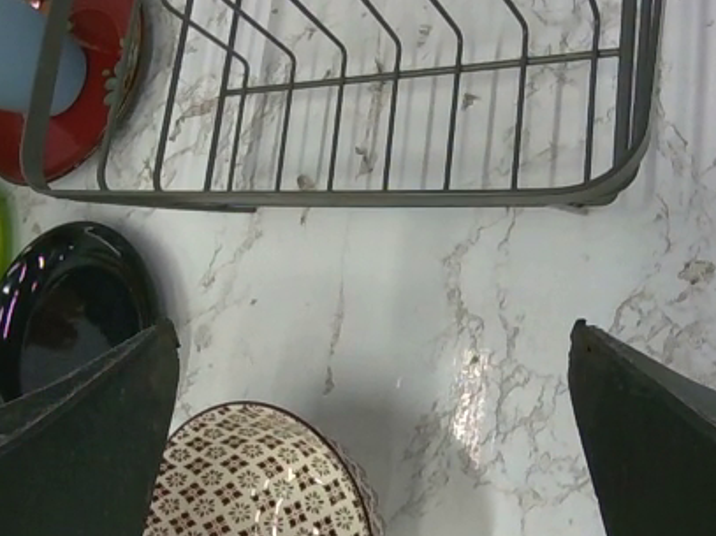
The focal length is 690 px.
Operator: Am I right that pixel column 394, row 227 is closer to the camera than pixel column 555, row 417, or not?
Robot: Nope
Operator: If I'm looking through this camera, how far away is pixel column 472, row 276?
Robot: Maybe 30.7 cm.
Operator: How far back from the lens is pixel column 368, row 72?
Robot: 35.3 cm.
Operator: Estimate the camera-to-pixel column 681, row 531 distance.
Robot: Looks like 9.3 cm.
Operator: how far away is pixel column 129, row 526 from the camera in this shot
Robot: It's 12.3 cm away.
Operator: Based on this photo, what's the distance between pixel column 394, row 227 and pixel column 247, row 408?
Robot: About 11.1 cm, straight-line.
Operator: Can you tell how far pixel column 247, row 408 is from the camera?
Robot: 27.9 cm from the camera.
